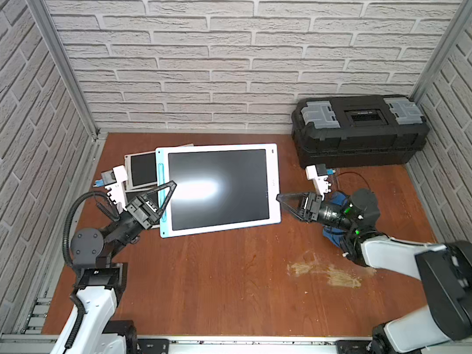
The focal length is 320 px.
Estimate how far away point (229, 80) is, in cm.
110.1
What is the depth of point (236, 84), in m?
1.113
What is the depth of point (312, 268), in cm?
89.5
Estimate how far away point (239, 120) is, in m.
1.234
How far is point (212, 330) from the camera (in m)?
0.798
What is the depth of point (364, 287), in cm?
86.7
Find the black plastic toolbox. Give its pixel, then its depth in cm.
(328, 132), 99.4 cm
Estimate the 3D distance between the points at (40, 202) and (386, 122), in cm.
109.0
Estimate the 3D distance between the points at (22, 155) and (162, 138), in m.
0.481
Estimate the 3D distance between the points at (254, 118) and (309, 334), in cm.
74.7
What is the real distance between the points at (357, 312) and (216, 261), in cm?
39.6
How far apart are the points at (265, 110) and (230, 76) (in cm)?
20.3
